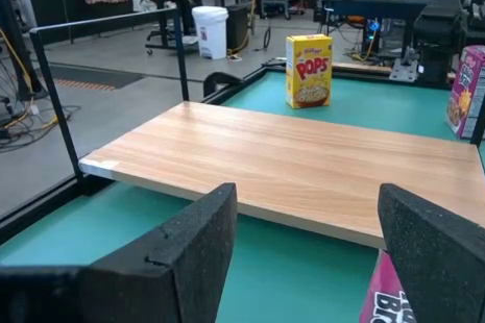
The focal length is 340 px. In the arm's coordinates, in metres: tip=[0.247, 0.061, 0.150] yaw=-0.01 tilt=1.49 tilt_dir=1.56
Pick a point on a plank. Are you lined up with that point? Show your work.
Plank: pixel (286, 172)
Going straight down, the gripper lands: below the picture
Offset right in the picture: about -0.001 m
Offset up in the picture: about 0.204 m
Picture right, in the arm's axes = (cos(yaw), sin(yaw)) = (cos(-0.01), sin(-0.01)) = (1.000, -0.010)
Picture up, in the arm's axes = (-sin(yaw), cos(yaw)) = (0.010, 1.000)
Move = offset right * picture right + offset up * picture up = -0.001 * (1.000, -0.010) + 0.204 * (0.010, 1.000) = (0.001, 0.204) m
Goal = tip + move = (0.247, 0.061) + (0.001, 0.204) = (0.248, 0.265) m
Length of the move = sqrt(0.001^2 + 0.204^2) = 0.204 m
Lined up (within 0.02 m)? 0.204 >= 0.02, so no
